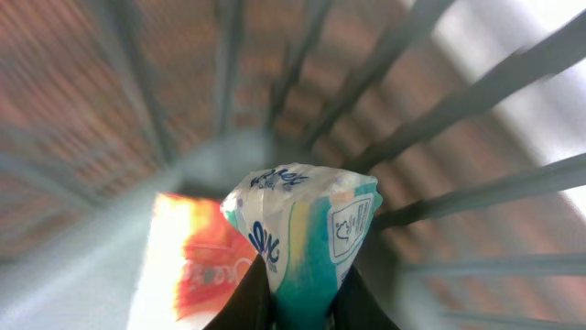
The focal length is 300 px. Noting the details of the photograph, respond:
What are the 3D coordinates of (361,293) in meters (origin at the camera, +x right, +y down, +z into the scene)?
(0.015, 0.029, 0.066)

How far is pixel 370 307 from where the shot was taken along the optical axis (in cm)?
6.1

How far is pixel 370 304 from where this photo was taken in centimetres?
6.2

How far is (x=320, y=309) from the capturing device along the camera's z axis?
0.069 meters

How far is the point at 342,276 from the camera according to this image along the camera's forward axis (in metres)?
0.073

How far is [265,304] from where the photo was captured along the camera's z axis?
6.8cm

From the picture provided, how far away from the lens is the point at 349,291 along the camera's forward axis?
67 mm

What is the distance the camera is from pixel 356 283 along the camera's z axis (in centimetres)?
7.0

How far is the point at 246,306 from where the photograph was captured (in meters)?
0.062
